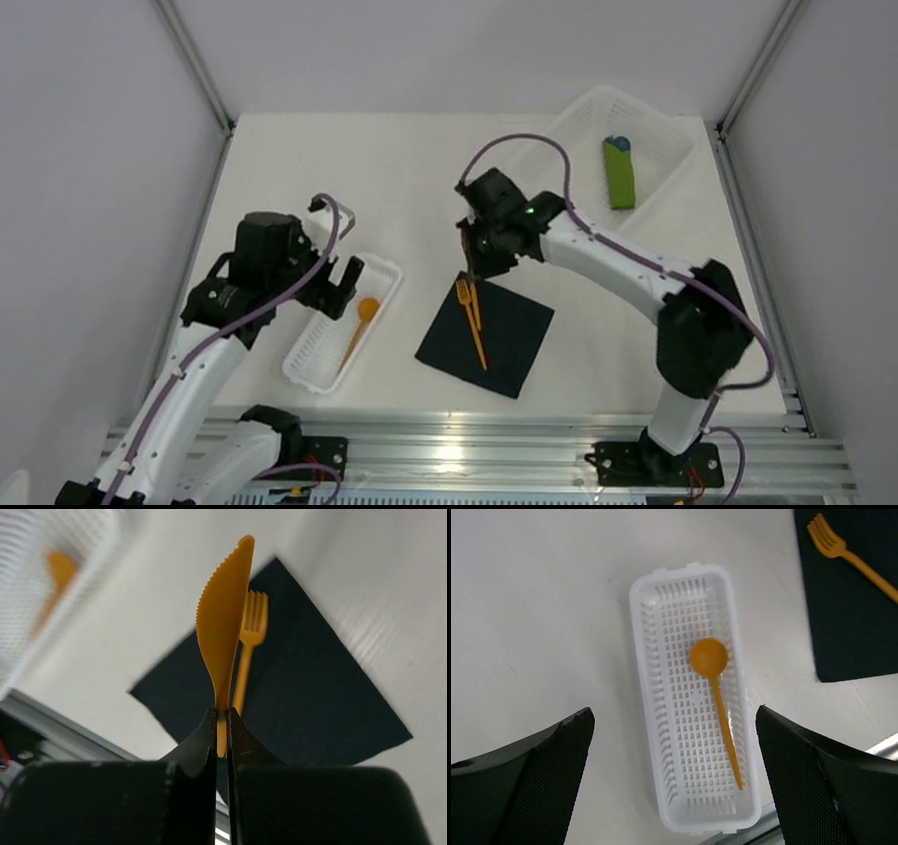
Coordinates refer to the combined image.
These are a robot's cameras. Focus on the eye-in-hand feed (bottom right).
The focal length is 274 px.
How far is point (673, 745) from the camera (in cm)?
32.1
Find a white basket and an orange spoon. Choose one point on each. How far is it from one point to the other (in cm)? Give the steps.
White basket: at (650, 719), depth ≈ 29.0 cm
Orange spoon: at (716, 698), depth ≈ 30.8 cm
Offset in the image plane ≈ 7.6 cm
Depth offset = 30.8 - 29.0 = 1.8 cm
Total distance = √(offset in the image plane² + depth offset²) = √(7.6² + 1.8²) = 7.8 cm
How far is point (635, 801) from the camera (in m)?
0.331
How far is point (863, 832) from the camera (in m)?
0.067
